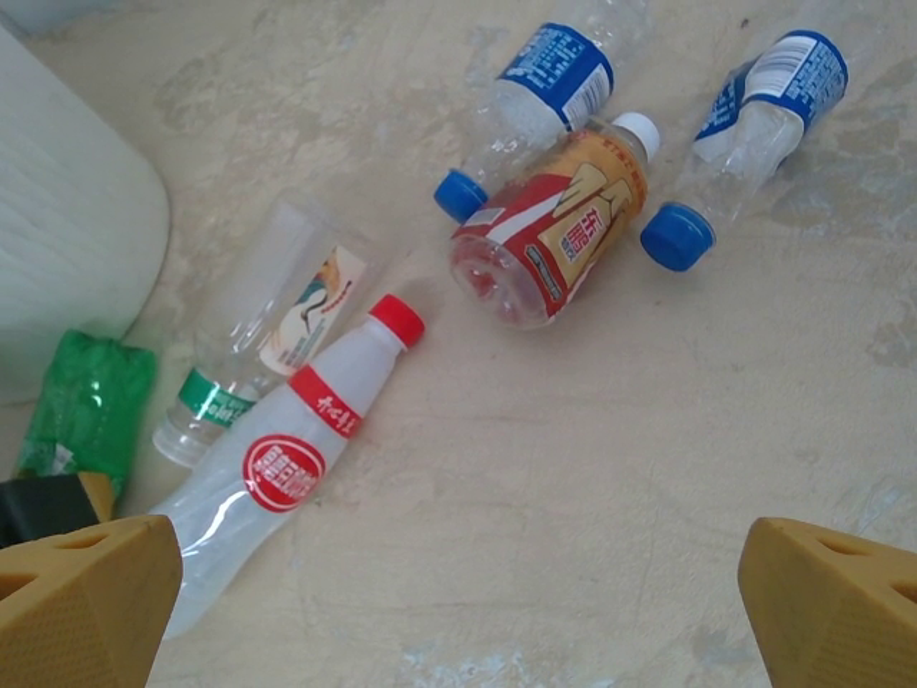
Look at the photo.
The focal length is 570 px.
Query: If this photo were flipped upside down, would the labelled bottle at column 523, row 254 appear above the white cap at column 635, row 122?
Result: Yes
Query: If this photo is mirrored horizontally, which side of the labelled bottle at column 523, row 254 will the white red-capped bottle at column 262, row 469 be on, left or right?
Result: Right
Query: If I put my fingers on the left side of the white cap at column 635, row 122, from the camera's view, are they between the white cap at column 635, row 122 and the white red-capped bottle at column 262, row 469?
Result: Yes
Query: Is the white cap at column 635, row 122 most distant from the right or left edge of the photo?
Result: Left
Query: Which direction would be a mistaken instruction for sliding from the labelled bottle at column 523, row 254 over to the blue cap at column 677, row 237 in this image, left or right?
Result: Left
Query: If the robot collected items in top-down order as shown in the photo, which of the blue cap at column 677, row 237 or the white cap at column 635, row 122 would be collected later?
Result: The blue cap
